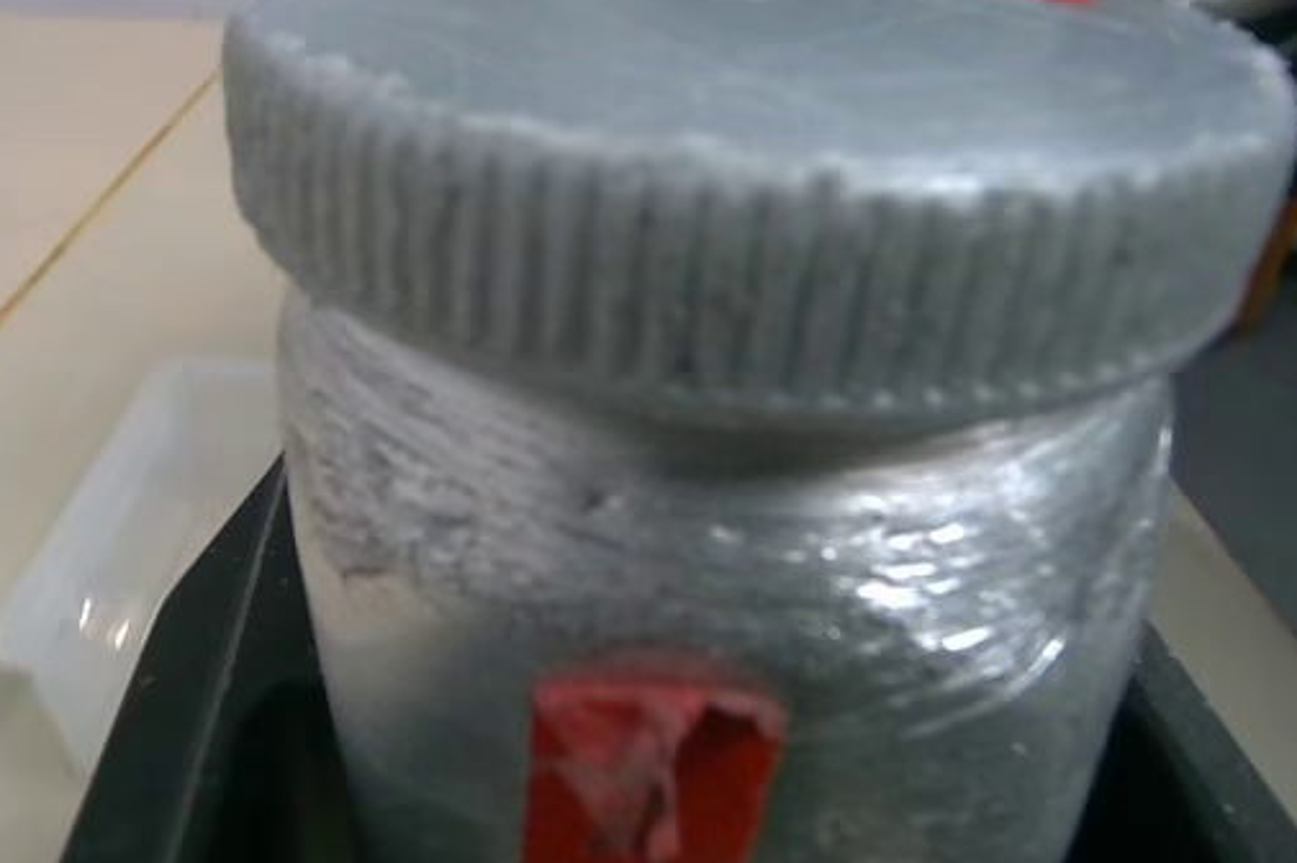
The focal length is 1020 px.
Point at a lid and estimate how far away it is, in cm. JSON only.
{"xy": [720, 170], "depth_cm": 4.6}
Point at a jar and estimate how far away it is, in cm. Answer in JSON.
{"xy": [758, 278], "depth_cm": 4.8}
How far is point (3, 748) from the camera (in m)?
0.210
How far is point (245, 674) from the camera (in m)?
0.062
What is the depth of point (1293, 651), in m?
0.243
